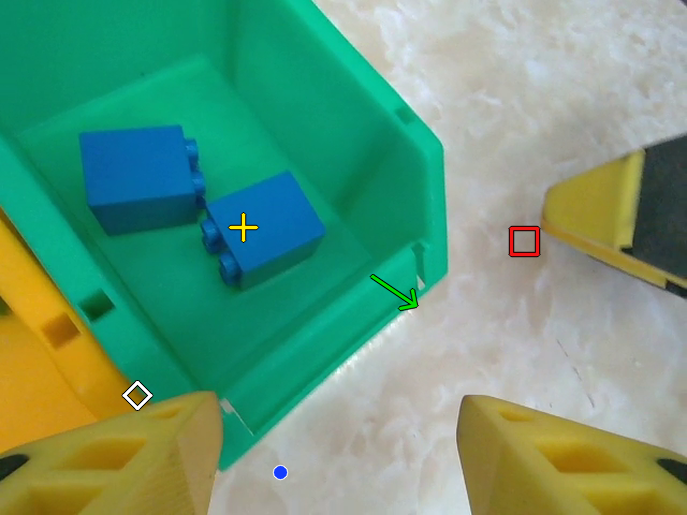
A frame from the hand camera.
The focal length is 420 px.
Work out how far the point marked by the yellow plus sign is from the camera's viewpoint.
I'd say 166 mm.
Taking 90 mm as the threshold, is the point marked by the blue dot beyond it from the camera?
yes
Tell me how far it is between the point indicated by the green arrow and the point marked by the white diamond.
Roughly 140 mm in a straight line.
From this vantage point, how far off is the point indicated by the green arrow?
Roughly 212 mm.
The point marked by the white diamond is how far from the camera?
Depth: 106 mm.
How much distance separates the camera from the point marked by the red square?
The point marked by the red square sits about 239 mm away.
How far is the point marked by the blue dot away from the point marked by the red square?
Around 176 mm, point to point.
